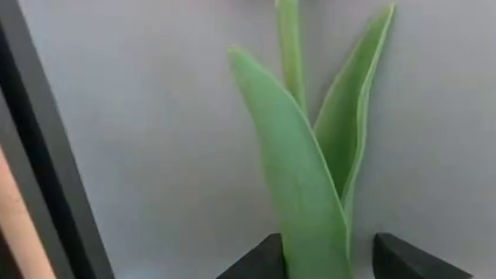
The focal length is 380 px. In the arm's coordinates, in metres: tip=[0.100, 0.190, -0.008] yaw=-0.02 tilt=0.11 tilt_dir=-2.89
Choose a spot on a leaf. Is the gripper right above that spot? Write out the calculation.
Leaf: at (342, 118)
Where the gripper would land: (329, 257)
Gap right in the picture ≈ 0.002 m
Gap up in the picture ≈ 0.042 m
Picture right, in the arm's axes = (cos(yaw), sin(yaw)) = (cos(-0.02), sin(-0.02)) = (1.000, -0.020)
Picture up, in the arm's axes = (-sin(yaw), cos(yaw)) = (0.020, 1.000)
Move = gap right × picture right + gap up × picture up = 0.002 × (1.000, -0.020) + 0.042 × (0.020, 1.000) = (0.003, 0.042) m
Target = tip + move = (0.100, 0.190) + (0.003, 0.042) = (0.103, 0.232) m
Length of the move = √(0.003² + 0.042²) = 0.042 m
Lined up (within 0.02 m)? 0.042 ≥ 0.02, so no
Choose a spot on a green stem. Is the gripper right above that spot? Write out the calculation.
Green stem: at (295, 77)
Where the gripper would land: (329, 257)
Gap right in the picture ≈ -0.009 m
Gap up in the picture ≈ 0.051 m
Picture right, in the arm's axes = (cos(yaw), sin(yaw)) = (cos(-0.02), sin(-0.02)) = (1.000, -0.020)
Picture up, in the arm's axes = (-sin(yaw), cos(yaw)) = (0.020, 1.000)
Move = gap right × picture right + gap up × picture up = -0.009 × (1.000, -0.020) + 0.051 × (0.020, 1.000) = (-0.008, 0.051) m
Target = tip + move = (0.100, 0.190) + (-0.008, 0.051) = (0.092, 0.241) m
Length of the move = √((-0.008)² + 0.051²) = 0.052 m
Lined up (within 0.02 m)? 0.052 ≥ 0.02, so no
